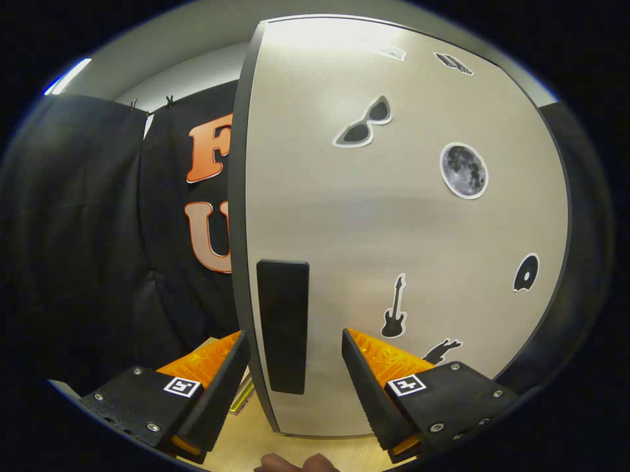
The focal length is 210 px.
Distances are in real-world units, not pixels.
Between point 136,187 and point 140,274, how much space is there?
0.453m

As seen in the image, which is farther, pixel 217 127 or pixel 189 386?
pixel 217 127

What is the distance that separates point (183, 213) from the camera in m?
0.751

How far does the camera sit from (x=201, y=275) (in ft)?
2.521

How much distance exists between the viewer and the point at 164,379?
55mm

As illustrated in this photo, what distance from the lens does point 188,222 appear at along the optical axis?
75.0cm

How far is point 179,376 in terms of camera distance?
2.61 inches

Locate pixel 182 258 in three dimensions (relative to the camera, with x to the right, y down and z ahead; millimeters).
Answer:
(-551, 104, 770)

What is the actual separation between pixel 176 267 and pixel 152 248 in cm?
14.4

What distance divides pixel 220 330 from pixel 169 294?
0.292 m

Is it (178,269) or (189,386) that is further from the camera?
(178,269)

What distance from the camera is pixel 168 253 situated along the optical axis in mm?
761

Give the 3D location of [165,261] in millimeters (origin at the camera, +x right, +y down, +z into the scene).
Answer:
(-635, 119, 755)

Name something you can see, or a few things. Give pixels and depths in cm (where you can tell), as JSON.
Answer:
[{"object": "square coded marker", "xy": [182, 386], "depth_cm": 5.4}, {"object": "shoe cabinet door", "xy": [394, 216]}]

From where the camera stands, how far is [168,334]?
2.292ft

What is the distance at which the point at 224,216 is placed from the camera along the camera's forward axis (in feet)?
2.368

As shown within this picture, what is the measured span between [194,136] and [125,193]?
1.394 ft
